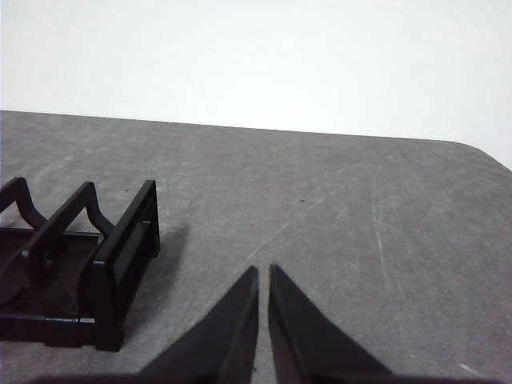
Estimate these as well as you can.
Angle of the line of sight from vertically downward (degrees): 62 degrees
